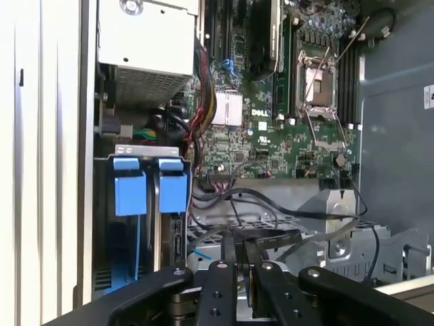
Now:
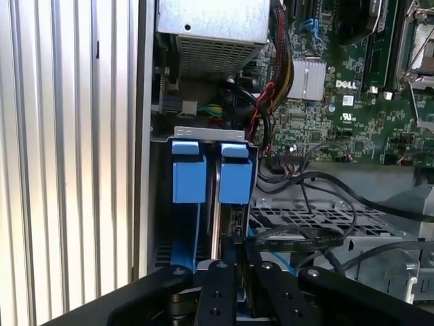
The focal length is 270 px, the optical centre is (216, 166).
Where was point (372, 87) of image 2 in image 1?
[280, 115]
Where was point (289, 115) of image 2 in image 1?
[215, 139]
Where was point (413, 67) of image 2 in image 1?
[307, 100]
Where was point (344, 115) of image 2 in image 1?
[260, 138]
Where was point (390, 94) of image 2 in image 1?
[293, 120]
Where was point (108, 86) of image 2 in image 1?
[36, 114]
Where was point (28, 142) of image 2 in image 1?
out of view
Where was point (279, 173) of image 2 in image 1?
[210, 192]
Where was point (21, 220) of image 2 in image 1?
out of view
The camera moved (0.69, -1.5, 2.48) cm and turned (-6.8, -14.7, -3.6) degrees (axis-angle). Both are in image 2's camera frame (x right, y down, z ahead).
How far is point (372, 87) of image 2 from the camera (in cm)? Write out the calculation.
In image 1: (280, 115)
Lens distortion: small
Corrected for the turn = (280, 115) rotated by (6.8, 14.7, 3.6) degrees = (368, 80)
Disparity in y = 80 - 87 = -7 px, too small to triangulate
Estimated depth ~ 29.9 cm
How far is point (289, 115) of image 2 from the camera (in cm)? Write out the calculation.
In image 1: (215, 139)
Lens distortion: small
Corrected for the turn = (215, 139) rotated by (6.8, 14.7, 3.6) degrees = (289, 107)
Disparity in y = 107 - 115 = -8 px, too small to triangulate
Estimated depth ~ 31.0 cm
